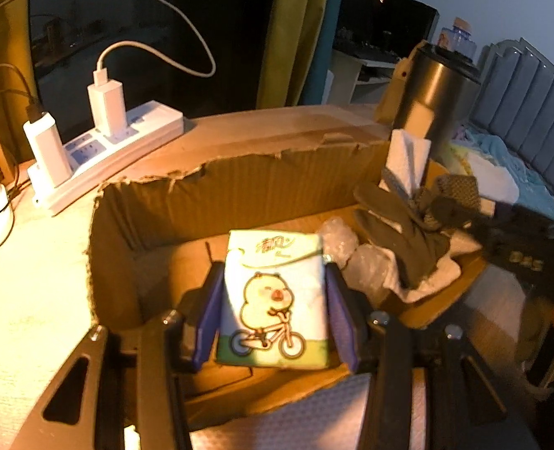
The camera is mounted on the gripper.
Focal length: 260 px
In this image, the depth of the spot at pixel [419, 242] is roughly 17.0cm.
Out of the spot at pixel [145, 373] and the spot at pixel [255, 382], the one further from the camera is the spot at pixel [255, 382].
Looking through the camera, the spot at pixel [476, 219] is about 13.9cm away.
